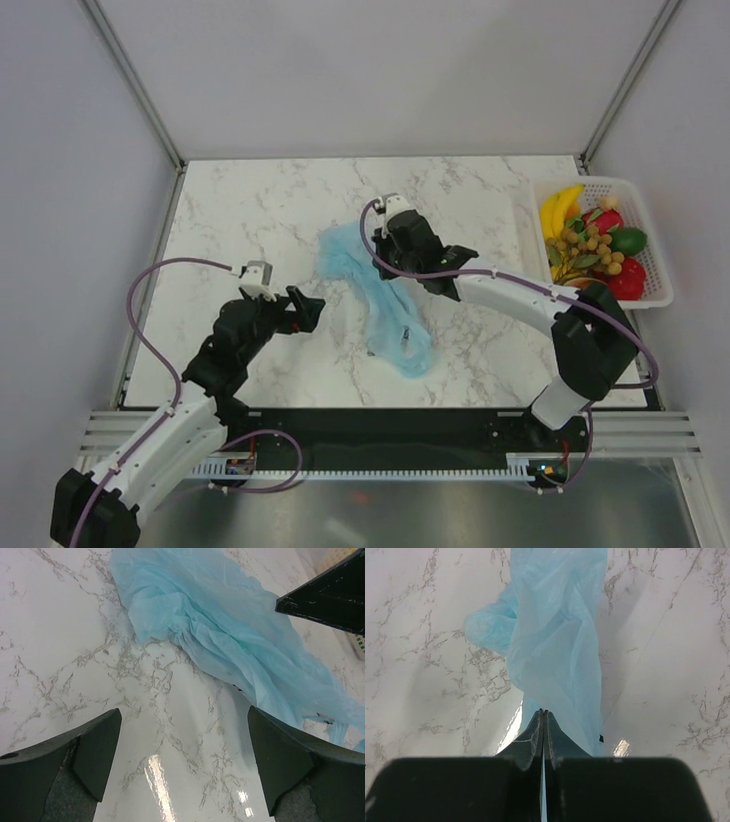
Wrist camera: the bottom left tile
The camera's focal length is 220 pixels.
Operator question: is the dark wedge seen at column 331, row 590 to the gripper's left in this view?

Nope

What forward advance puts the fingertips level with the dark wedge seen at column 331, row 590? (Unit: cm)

~10.7 cm

